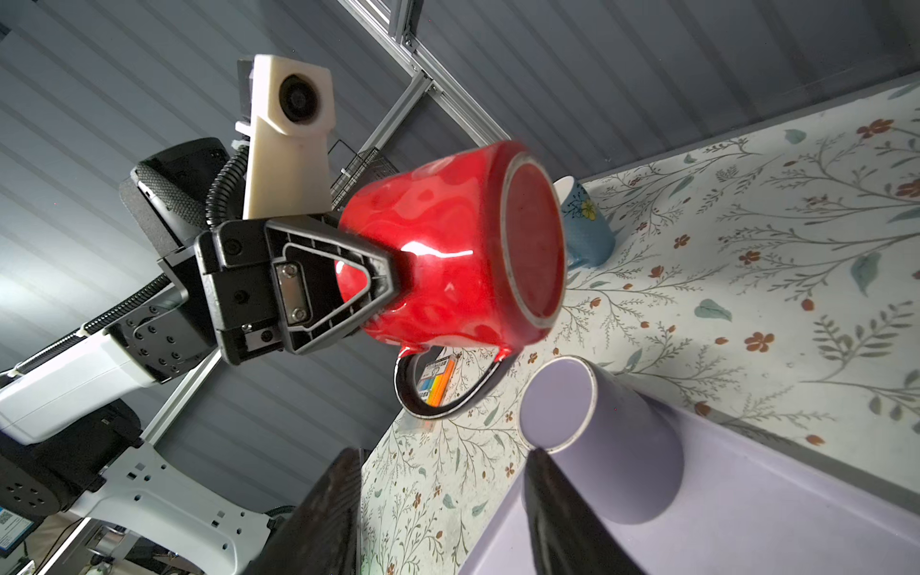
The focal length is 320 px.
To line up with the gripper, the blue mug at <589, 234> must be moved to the left in this image.
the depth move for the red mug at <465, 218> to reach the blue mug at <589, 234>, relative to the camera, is farther
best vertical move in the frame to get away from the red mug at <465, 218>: down
